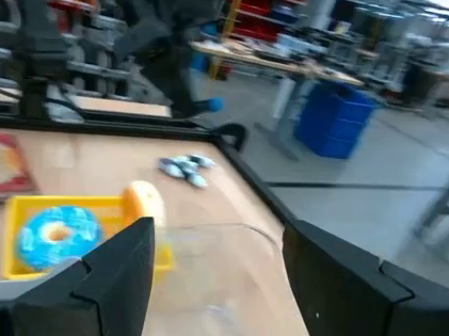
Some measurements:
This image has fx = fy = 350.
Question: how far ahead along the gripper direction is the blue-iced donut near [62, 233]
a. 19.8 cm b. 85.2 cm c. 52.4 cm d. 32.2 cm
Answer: a

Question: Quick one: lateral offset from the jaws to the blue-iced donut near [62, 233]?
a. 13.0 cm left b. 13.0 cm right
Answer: a

